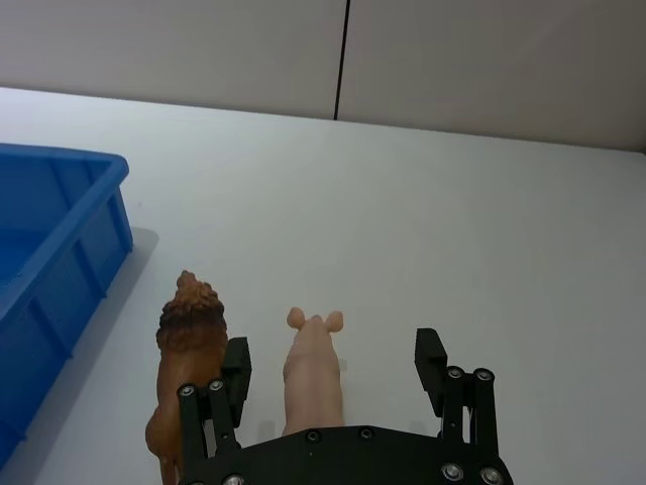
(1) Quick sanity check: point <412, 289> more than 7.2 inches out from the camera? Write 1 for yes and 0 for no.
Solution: 1
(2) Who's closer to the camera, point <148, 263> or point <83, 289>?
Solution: It's point <83, 289>.
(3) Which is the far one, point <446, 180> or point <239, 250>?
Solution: Point <446, 180> is further away.
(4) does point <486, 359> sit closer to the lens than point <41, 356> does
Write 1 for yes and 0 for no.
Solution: 0
